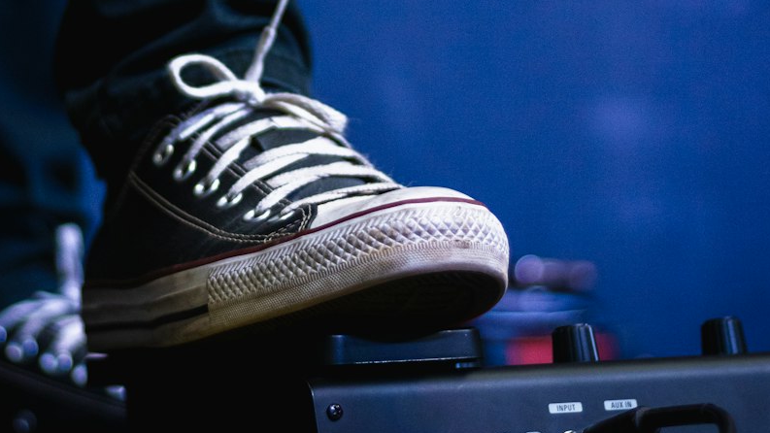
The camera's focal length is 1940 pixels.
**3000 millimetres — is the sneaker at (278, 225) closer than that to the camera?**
yes

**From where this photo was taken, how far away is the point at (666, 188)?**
198.6 centimetres

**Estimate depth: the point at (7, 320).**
151.2 centimetres

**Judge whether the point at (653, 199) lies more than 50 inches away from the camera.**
yes

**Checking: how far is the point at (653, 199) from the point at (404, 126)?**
26.5 centimetres

